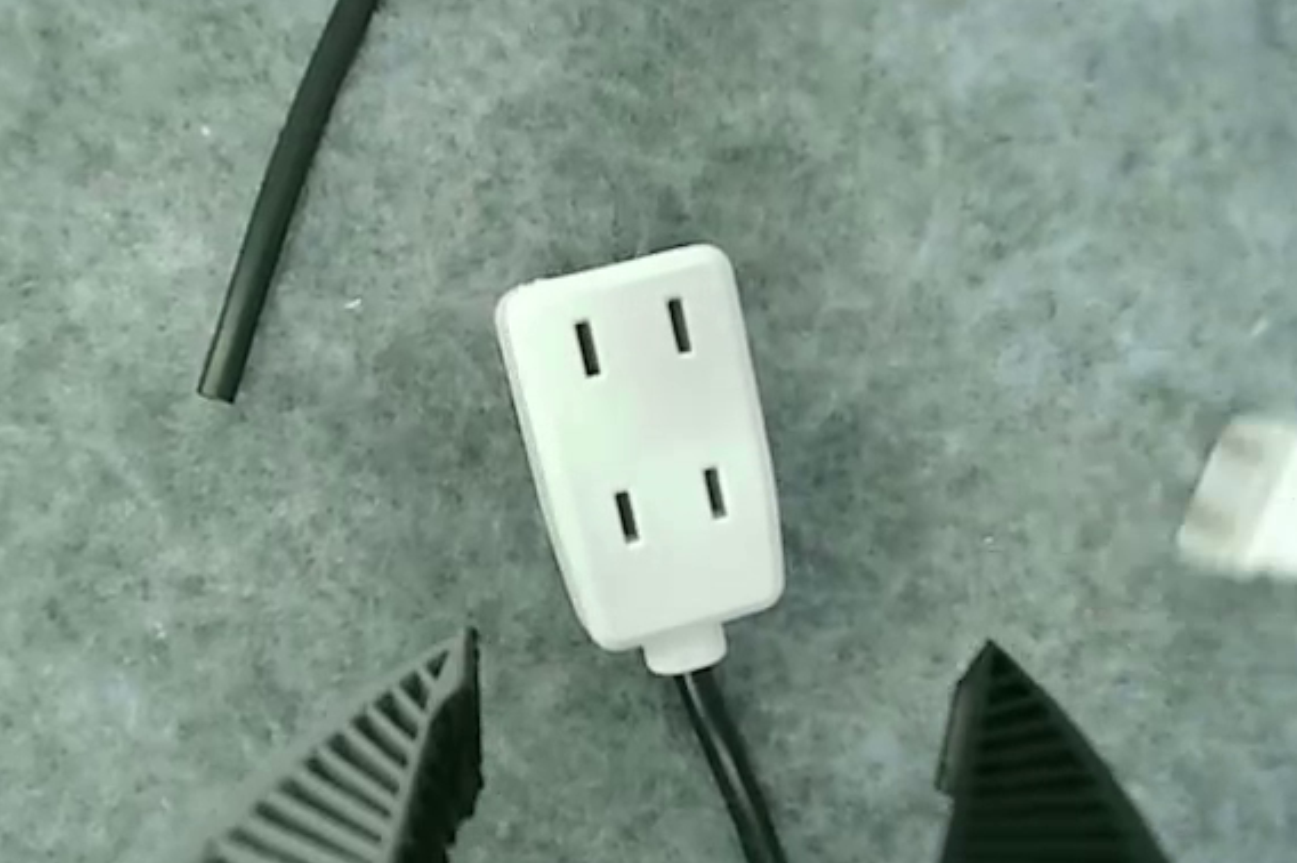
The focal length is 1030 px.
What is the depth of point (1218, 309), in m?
0.165
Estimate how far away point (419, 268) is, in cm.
14.8
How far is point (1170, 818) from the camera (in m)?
0.163
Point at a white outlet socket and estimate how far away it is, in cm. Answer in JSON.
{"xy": [649, 450], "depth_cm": 13.0}
